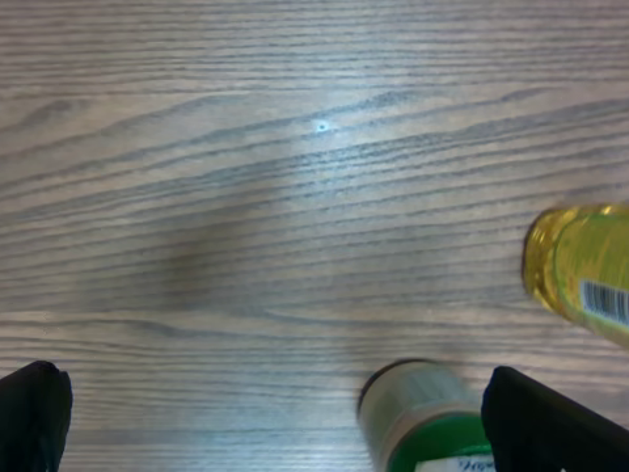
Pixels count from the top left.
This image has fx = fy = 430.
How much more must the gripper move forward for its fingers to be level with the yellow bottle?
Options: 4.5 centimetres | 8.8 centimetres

8.8 centimetres

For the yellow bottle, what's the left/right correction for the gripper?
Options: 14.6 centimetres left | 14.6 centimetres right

14.6 centimetres right

